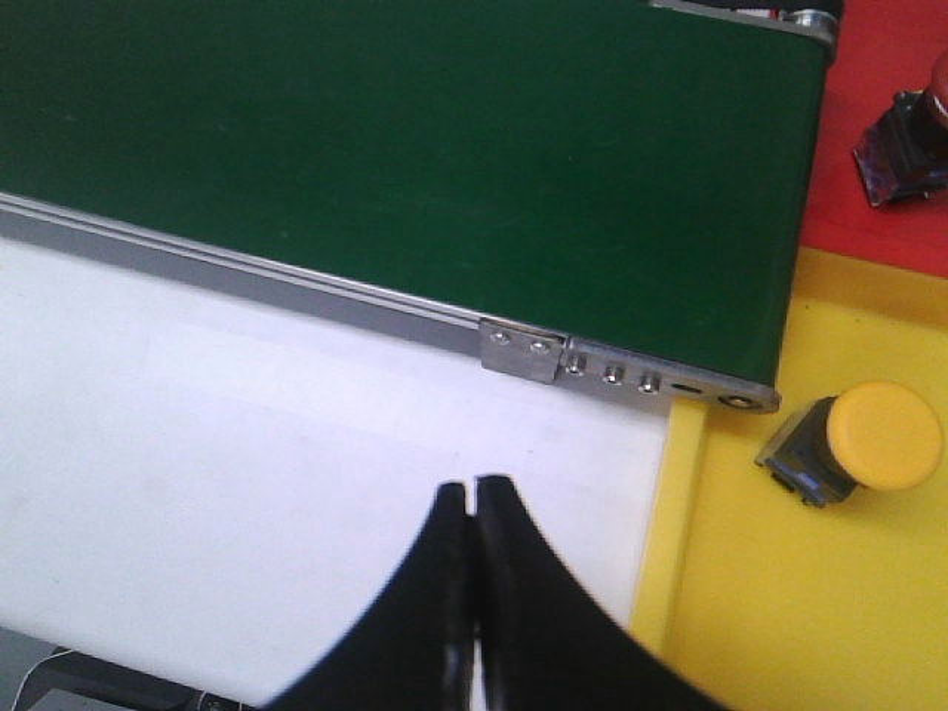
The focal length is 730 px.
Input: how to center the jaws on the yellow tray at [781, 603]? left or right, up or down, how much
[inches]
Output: 4.9 right, 5.5 down
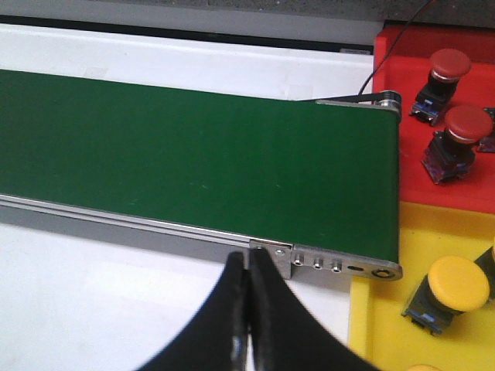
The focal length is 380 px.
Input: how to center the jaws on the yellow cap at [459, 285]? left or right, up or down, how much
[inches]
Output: 5.5 right, 3.4 down
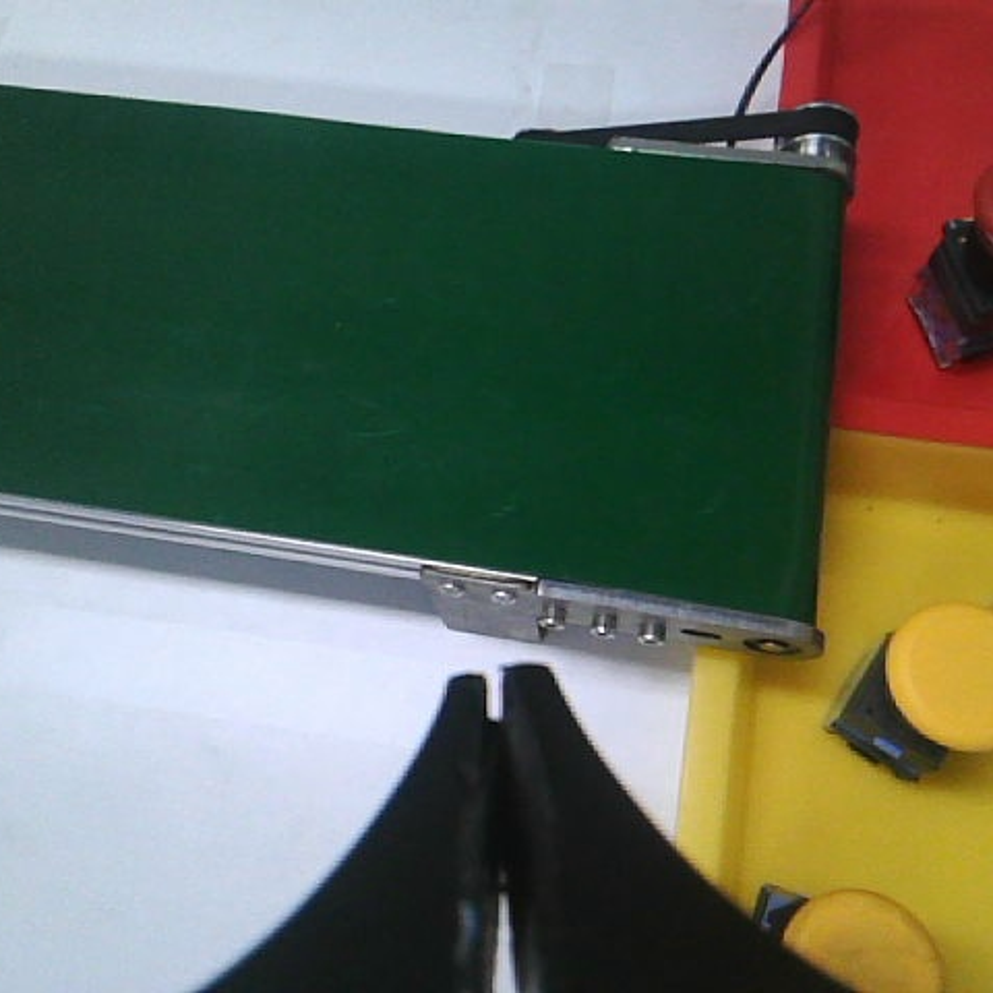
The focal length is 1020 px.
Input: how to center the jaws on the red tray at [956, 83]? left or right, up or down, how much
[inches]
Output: 7.3 right, 2.9 up
